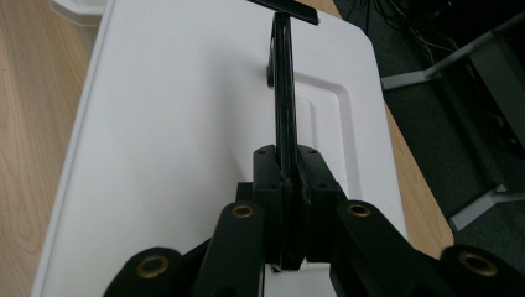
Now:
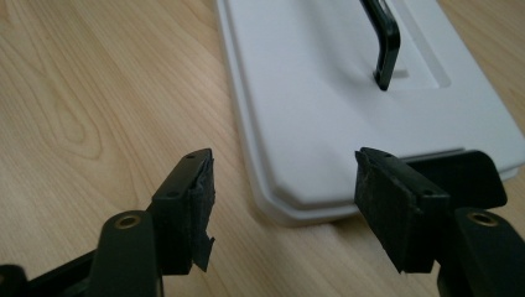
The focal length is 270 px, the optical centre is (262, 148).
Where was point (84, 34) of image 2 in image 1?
[56, 150]
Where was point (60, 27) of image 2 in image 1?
[40, 142]
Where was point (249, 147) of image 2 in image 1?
hidden
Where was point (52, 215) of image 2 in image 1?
out of view
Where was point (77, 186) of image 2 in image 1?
[14, 271]
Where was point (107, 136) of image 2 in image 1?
[46, 238]
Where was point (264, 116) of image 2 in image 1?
hidden
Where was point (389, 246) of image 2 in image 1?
on the gripper
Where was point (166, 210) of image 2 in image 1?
on the gripper
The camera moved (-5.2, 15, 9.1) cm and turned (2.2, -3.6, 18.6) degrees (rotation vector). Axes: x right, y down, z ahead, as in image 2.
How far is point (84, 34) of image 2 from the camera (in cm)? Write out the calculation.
Match in image 1: (56, 150)
Lens distortion: small
Corrected for the turn = (56, 150) rotated by (-2.2, 3.6, -18.6) degrees = (93, 220)
Shift in y = 220 − 34 = 186 px
Pixels from centre = 220 − 148 = 72 px
Depth = (focal length × move down − pixels from centre × move ahead) / shift = (270 × 15 − 72 × 9.1) / 186 = (4050 − 655.2) / 186 = 3394.8 / 186 = 18.3 cm
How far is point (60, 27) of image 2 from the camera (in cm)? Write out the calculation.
Match in image 1: (40, 142)
Lens distortion: small
Corrected for the turn = (40, 142) rotated by (-2.2, 3.6, -18.6) degrees = (77, 218)
Shift in y = 218 − 27 = 191 px
Pixels from centre = 218 − 148 = 70 px
Depth = (focal length × move down − pixels from centre × move ahead) / shift = (270 × 15 − 70 × 9.1) / 191 = (4050 − 637) / 191 = 3413 / 191 = 17.9 cm
